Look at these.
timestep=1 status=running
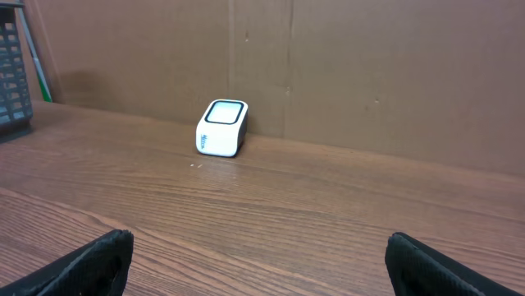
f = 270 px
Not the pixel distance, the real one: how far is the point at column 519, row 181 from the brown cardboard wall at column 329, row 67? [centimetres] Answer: 42.8
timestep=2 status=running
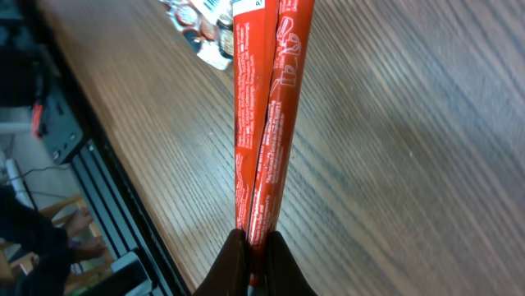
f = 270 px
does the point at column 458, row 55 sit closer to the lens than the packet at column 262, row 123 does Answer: No
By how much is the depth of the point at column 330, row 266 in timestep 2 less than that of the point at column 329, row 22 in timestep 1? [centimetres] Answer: 32.2
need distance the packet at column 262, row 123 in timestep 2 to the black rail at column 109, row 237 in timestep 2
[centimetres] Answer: 31.9
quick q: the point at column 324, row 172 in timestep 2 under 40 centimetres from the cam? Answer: Yes
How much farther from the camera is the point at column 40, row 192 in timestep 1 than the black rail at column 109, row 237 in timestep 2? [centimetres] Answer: 11.2
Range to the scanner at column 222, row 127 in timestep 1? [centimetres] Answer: 54.7
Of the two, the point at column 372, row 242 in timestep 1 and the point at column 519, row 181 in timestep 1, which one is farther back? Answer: point at column 519, row 181 in timestep 1
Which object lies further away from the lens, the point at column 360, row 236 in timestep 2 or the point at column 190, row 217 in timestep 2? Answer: point at column 190, row 217 in timestep 2
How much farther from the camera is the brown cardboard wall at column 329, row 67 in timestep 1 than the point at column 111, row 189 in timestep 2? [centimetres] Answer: 26.4
